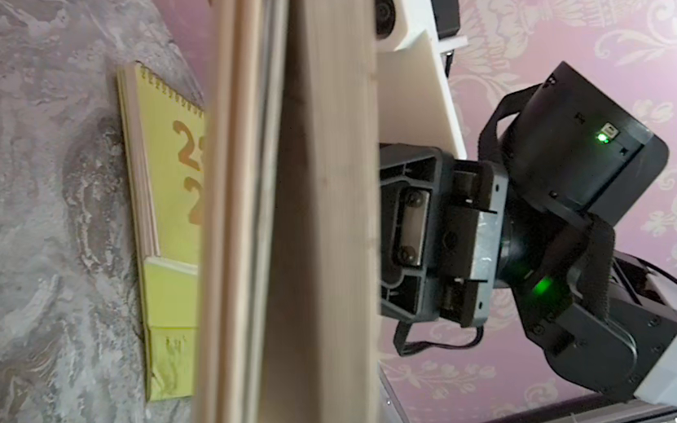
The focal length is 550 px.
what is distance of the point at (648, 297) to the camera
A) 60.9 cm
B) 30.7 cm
B
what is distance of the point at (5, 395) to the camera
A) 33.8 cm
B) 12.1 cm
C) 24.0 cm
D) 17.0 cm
C
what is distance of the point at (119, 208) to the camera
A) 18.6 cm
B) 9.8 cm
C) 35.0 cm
C
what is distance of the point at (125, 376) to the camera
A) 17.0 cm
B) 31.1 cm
B
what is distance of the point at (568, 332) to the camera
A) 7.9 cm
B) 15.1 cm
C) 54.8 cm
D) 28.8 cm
D
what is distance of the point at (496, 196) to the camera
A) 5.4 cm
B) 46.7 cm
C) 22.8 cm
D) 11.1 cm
C
